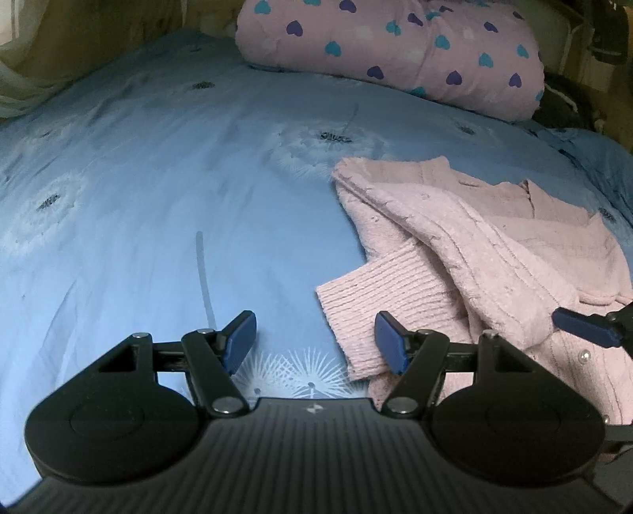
**Tell me the distance between the camera and the blue bedsheet @ (158, 178). Reply in plain English. It may not be in the frame, in which case answer "absent".**
By my estimate, the blue bedsheet @ (158, 178) is 286 mm from the camera.

**How far apart are the surface at (127, 330) and the surface at (516, 376) in real space, point to point? Reply in plain English.**
The segment joining the surface at (127, 330) and the surface at (516, 376) has a length of 206 mm.

**At which pixel can you see the pale pink knitted cardigan, and how far away, in millimetres? It may not be in the frame, in which case answer "absent".**
(494, 253), 178 mm

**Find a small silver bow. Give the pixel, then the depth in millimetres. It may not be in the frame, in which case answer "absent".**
absent

